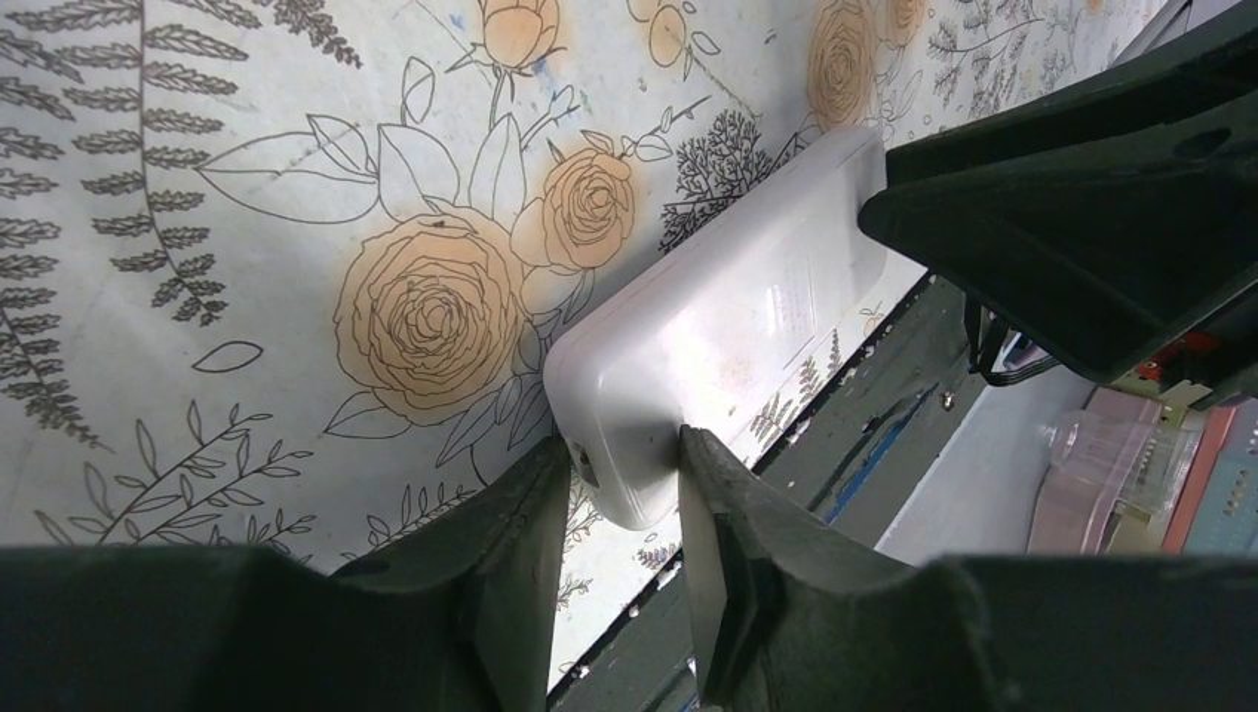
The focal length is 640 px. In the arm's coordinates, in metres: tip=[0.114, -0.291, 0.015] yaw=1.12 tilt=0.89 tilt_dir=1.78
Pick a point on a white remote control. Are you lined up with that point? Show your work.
White remote control: pixel (687, 349)
Going straight down, the gripper lands at: (622, 442)
Gap right in the image ≈ 0.014 m
Gap up in the image ≈ 0.021 m
Image right, in the arm's axes = (cos(yaw), sin(yaw)) = (cos(1.12), sin(1.12)) = (0.436, 0.900)
Image up, in the arm's axes = (-sin(yaw), cos(yaw)) = (-0.900, 0.436)
Move = gap right × image right + gap up × image up = 0.014 × (0.436, 0.900) + 0.021 × (-0.900, 0.436) = (-0.013, 0.022) m
Target = tip + move = (0.114, -0.291) + (-0.013, 0.022) = (0.101, -0.269) m
Distance to move = √((-0.013)² + 0.022²) = 0.026 m
Lined up (within 0.02 m)? 0.026 ≥ 0.02, so no
